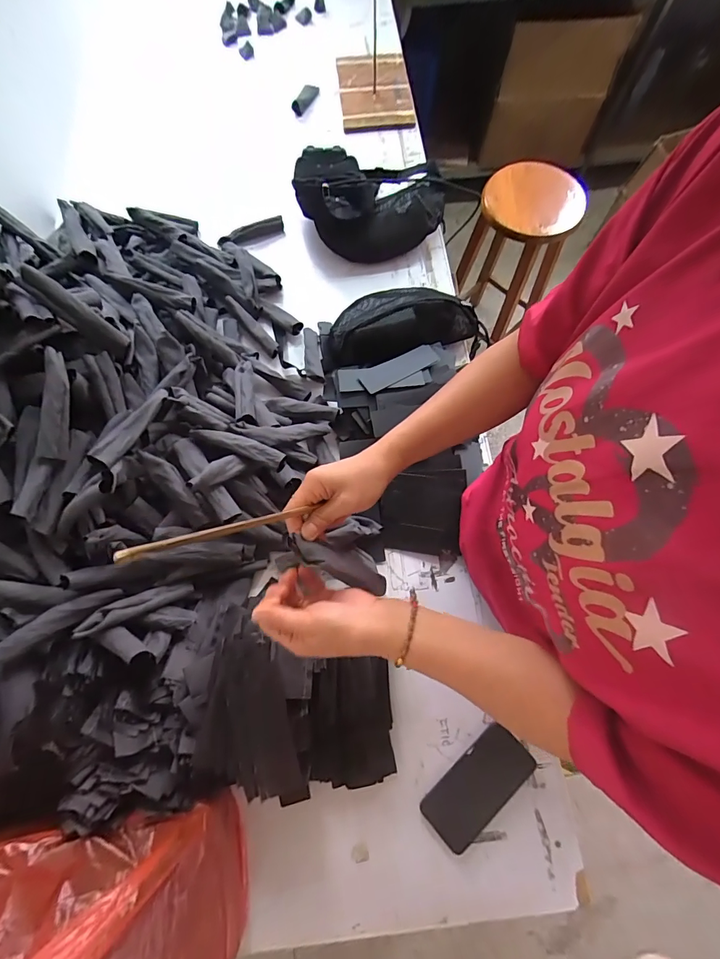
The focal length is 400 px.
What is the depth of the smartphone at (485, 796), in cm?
57.2
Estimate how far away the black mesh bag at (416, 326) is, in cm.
79.1
